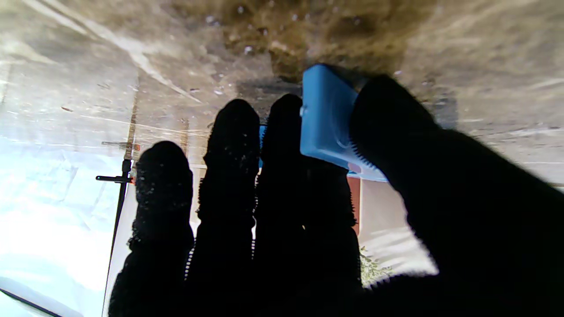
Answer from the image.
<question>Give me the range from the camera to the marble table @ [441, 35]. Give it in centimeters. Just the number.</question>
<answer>5.8</answer>
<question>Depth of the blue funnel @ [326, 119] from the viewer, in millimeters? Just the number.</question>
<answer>77</answer>
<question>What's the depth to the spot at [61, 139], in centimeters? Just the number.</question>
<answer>30.4</answer>
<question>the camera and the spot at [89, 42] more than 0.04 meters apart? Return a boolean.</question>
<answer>true</answer>
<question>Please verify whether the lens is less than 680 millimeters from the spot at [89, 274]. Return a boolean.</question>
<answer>false</answer>
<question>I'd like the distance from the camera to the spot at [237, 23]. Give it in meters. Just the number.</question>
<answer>0.061</answer>
